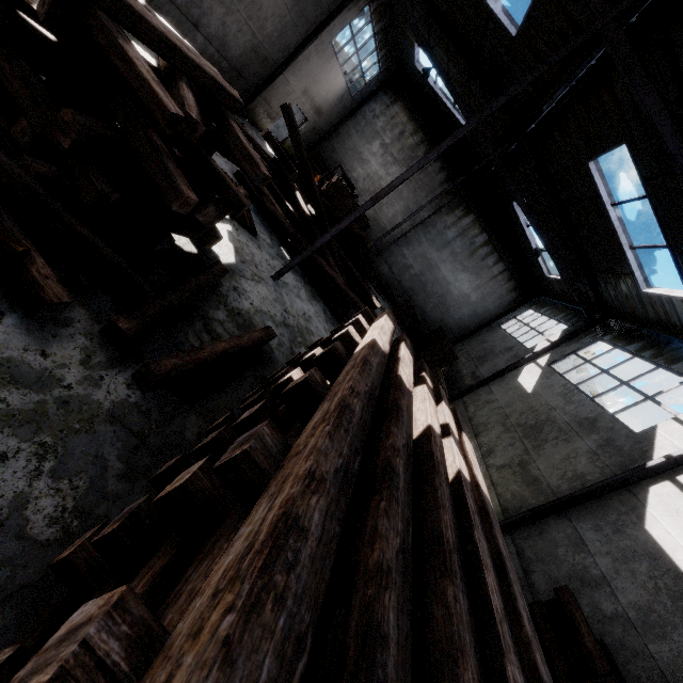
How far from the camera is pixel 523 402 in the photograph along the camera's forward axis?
1234cm

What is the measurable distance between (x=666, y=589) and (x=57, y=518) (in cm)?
823

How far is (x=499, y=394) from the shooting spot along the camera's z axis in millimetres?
13867

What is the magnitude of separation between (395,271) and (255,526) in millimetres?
22724

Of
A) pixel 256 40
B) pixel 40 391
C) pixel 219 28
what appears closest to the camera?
pixel 40 391

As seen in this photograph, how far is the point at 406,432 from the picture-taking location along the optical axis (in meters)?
2.55

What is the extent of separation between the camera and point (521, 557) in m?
7.36

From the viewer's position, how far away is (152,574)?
1509 mm

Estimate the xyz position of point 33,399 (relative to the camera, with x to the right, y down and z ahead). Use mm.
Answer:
(-2250, 425, 2496)

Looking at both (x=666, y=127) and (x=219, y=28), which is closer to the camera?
(x=666, y=127)

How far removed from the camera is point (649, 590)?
5.56 m

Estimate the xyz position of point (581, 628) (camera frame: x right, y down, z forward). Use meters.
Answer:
(3.19, 3.81, 4.54)

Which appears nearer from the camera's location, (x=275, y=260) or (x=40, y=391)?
(x=40, y=391)

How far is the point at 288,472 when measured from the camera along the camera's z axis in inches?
53.3

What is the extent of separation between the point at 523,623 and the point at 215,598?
2.59 meters

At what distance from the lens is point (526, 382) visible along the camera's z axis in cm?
1341

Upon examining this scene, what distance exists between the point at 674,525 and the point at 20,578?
909 centimetres

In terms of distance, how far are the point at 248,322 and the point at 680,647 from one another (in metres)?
7.88

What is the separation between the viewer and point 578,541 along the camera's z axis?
691 cm

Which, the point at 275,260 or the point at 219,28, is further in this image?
the point at 219,28

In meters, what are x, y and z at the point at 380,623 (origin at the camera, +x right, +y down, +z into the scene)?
(0.13, 0.94, 1.13)

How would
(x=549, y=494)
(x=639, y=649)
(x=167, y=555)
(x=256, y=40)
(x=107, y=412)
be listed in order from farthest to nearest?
(x=256, y=40)
(x=549, y=494)
(x=639, y=649)
(x=107, y=412)
(x=167, y=555)

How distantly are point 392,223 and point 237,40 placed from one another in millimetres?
12834
